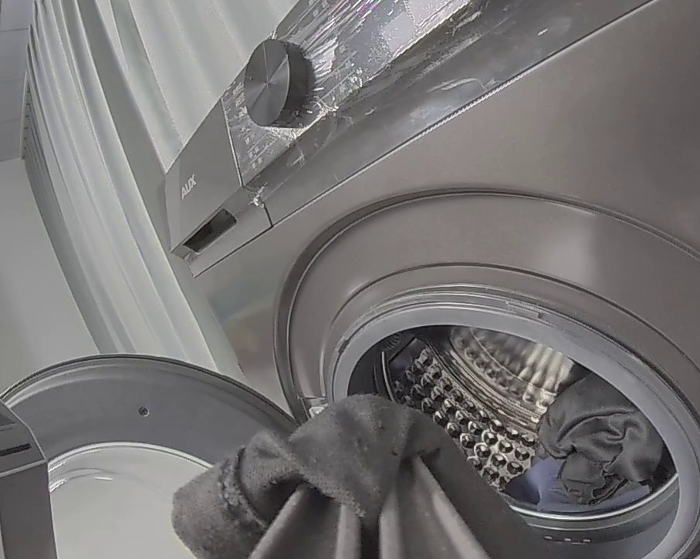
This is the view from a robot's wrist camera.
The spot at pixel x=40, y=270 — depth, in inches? 129.9 in
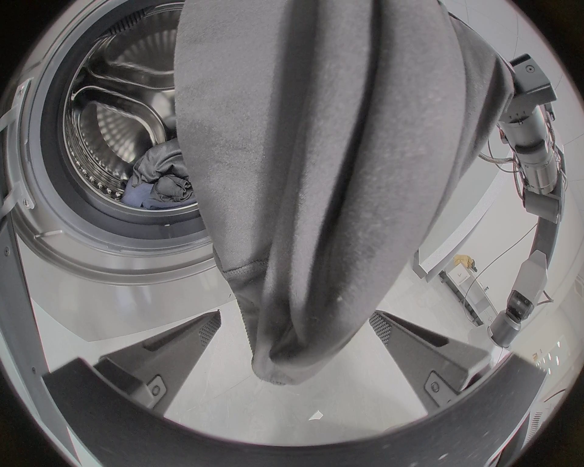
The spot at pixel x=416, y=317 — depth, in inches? 33.3 in
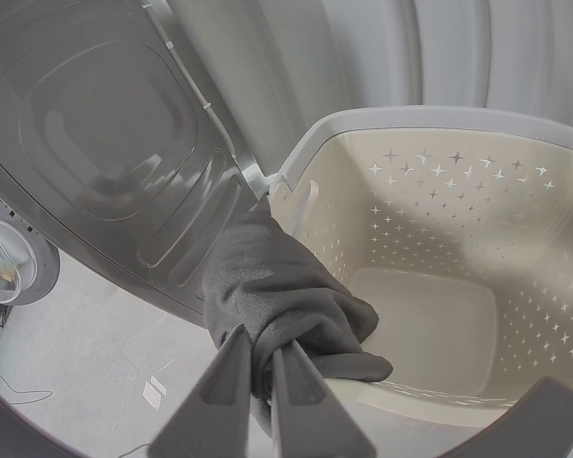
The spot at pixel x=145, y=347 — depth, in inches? 19.5 in
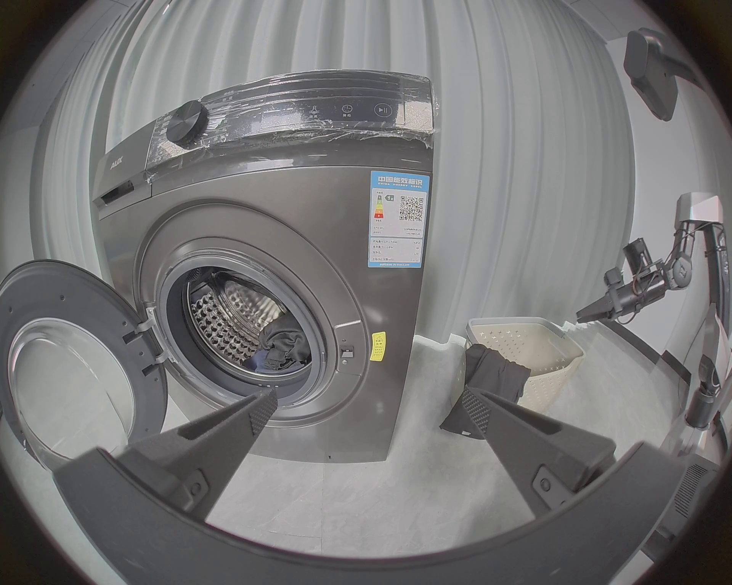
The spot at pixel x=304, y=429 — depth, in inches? 15.0 in
